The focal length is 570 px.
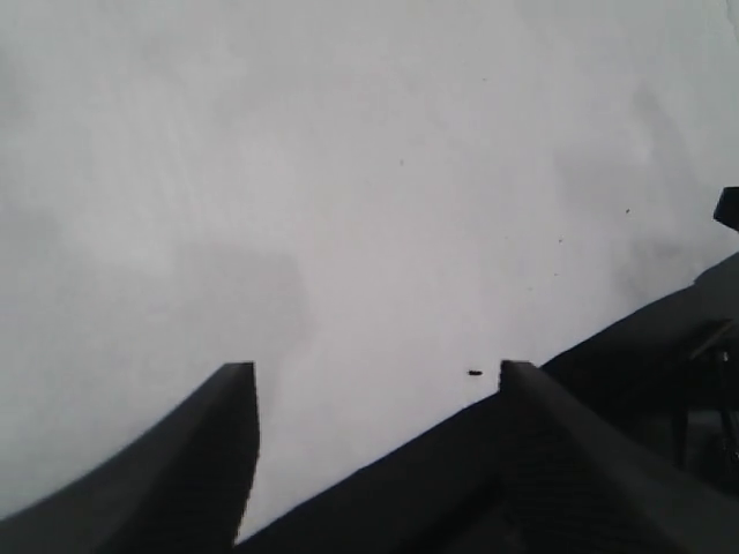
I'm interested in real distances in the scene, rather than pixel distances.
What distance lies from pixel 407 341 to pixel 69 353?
12.5 cm

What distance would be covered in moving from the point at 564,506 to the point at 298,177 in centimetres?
16.0

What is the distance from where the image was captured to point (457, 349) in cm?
25.2

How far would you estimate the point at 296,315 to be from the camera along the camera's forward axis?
199 mm

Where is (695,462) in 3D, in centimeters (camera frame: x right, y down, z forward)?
(21.9, 14.2, 38.8)

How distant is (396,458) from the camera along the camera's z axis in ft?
0.707

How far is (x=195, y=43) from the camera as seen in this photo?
19.3 cm

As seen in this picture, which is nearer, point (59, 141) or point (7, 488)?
point (7, 488)

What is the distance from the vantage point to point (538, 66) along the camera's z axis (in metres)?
0.348

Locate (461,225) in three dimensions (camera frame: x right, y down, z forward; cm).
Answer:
(4.3, -1.3, 27.0)

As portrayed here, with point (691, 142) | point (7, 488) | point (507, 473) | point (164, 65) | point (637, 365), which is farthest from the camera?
point (691, 142)

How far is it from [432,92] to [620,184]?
190 mm

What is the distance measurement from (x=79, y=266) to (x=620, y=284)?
32.1cm

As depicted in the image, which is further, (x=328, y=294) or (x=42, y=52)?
(x=328, y=294)

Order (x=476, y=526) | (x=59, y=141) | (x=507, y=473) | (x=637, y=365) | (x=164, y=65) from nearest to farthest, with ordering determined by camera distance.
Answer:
(x=507, y=473) < (x=59, y=141) < (x=164, y=65) < (x=476, y=526) < (x=637, y=365)

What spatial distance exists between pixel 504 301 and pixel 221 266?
0.152m

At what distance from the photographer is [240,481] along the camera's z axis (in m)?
0.091

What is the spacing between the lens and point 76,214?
0.519 ft

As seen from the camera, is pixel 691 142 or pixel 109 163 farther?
pixel 691 142

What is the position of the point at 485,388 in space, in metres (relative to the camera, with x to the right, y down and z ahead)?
(0.022, 0.025, 0.107)

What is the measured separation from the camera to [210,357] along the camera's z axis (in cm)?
17.6

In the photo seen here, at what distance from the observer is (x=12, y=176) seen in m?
0.149

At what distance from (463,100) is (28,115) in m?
0.198
